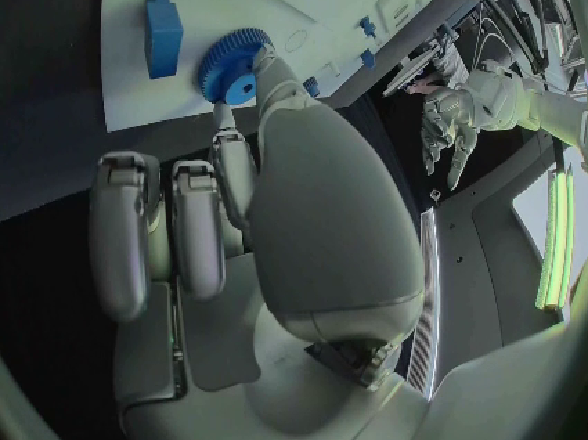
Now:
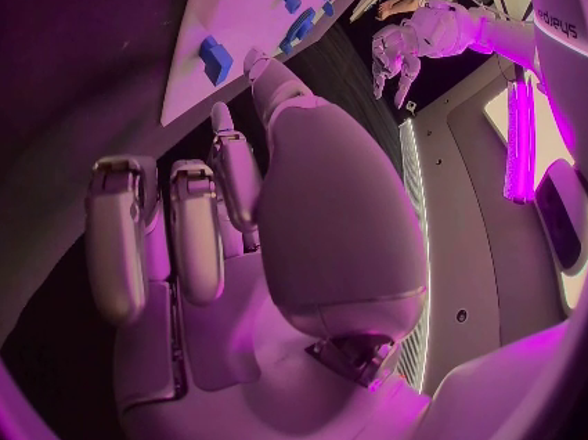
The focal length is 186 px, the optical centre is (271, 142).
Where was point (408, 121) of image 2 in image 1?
[431, 210]
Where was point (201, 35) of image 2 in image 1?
out of view
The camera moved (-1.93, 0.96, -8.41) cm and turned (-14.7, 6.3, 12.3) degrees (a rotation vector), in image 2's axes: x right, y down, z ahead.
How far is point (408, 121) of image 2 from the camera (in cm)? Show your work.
In image 1: (431, 210)
Lens distortion: too large to triangulate
Depth ≈ 238.7 cm
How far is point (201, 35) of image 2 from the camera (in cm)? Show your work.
In image 1: out of view, so can't triangulate
Depth ≈ 12.1 cm
